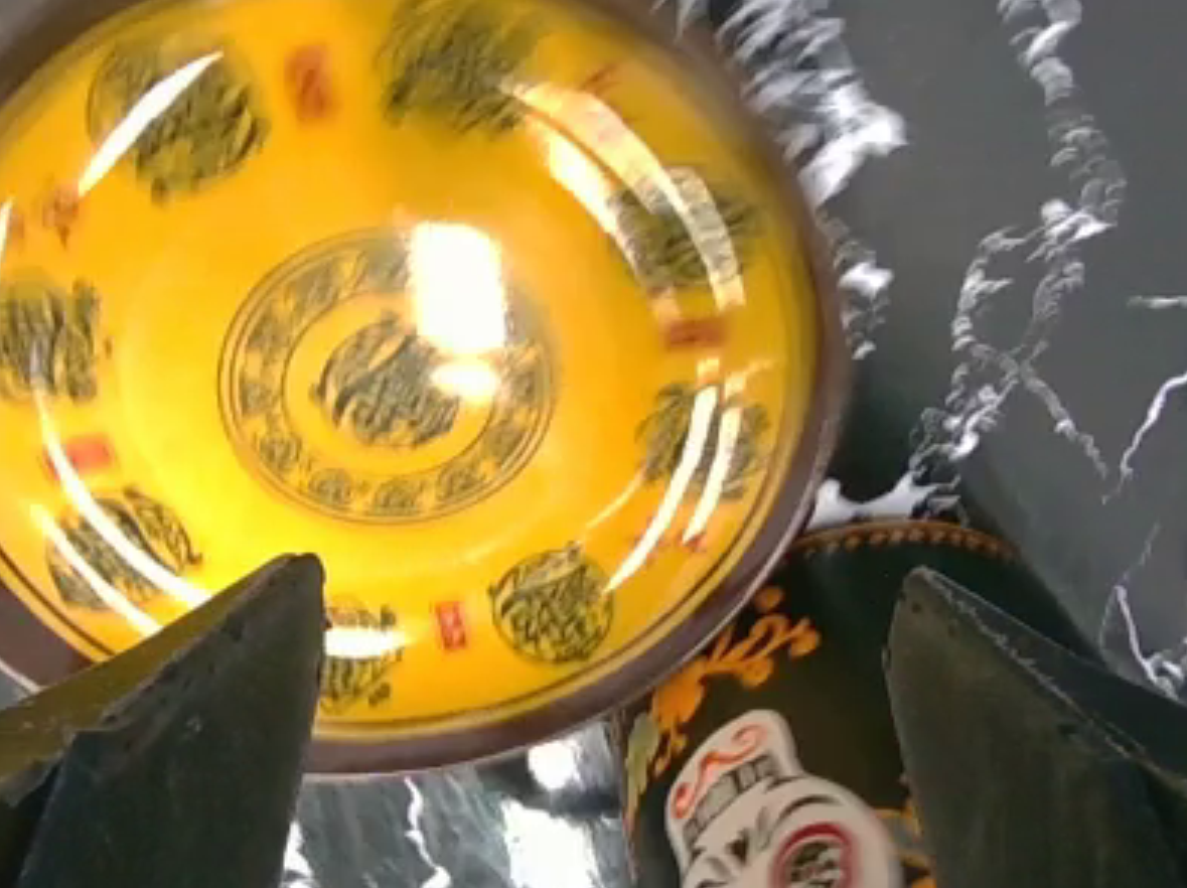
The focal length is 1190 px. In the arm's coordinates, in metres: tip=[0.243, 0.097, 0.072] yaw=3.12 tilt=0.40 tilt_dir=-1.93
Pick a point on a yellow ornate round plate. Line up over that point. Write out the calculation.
Yellow ornate round plate: at (342, 327)
Where the gripper would land: (550, 393)
Error right in the picture ≈ -0.032 m
Error up in the picture ≈ 0.015 m
Picture right, in the arm's axes = (cos(yaw), sin(yaw)) = (cos(3.12), sin(3.12)) = (-1.000, 0.022)
Picture up, in the arm's axes = (-sin(yaw), cos(yaw)) = (-0.022, -1.000)
Move = error right × picture right + error up × picture up = -0.032 × (-1.000, 0.022) + 0.015 × (-0.022, -1.000) = (0.032, -0.016) m
Target = tip + move = (0.243, 0.097) + (0.032, -0.016) = (0.275, 0.081) m
Length of the move = √(0.032² + (-0.016)²) = 0.036 m
Lined up already (within 0.02 m)? 0.036 ≥ 0.02, so no
